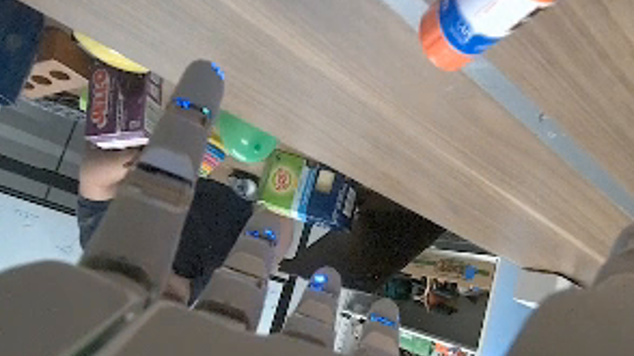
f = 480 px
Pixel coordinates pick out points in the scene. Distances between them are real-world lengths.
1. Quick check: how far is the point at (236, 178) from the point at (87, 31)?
62.3 cm.
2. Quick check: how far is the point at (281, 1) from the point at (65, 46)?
43.4 cm.
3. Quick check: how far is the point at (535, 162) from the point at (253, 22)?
20.2 cm.
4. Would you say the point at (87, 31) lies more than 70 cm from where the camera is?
Nope.
